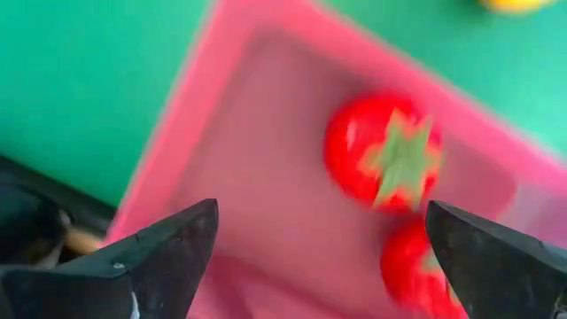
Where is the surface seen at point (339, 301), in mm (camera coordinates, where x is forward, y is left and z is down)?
(254, -48, 124)

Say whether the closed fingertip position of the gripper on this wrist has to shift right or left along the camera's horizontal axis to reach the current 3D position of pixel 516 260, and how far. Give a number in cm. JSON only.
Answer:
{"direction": "right", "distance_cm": 4.3}

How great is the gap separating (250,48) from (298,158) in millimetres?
86

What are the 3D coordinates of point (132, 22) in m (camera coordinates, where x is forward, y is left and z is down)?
(0.198, 0.107, -0.098)

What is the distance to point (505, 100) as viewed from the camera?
0.209m

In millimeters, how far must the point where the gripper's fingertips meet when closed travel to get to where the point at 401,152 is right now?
84

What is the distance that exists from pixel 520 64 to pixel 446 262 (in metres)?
0.196

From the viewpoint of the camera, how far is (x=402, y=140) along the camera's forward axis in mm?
165

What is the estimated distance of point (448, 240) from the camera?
8.1cm

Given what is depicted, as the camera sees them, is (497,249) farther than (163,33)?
No

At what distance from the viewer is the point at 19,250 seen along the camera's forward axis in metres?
0.183

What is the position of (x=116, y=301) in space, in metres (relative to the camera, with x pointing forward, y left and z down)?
(0.052, 0.031, 0.026)

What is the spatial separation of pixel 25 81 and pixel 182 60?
12.0 cm

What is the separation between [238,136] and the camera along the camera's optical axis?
214mm

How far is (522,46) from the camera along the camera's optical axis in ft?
0.650

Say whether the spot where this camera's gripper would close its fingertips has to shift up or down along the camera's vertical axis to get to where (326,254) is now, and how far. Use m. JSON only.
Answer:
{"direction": "down", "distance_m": 0.059}

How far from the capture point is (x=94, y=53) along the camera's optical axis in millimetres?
204

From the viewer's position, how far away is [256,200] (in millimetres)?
228

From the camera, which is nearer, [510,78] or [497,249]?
[497,249]

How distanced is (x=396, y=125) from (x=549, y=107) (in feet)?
0.464

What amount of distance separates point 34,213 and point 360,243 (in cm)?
24.2

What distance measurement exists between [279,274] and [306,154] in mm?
108

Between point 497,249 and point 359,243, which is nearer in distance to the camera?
point 497,249

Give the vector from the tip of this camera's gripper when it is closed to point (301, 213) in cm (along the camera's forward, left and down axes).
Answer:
(12.2, -0.3, 2.2)

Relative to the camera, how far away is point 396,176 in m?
0.169
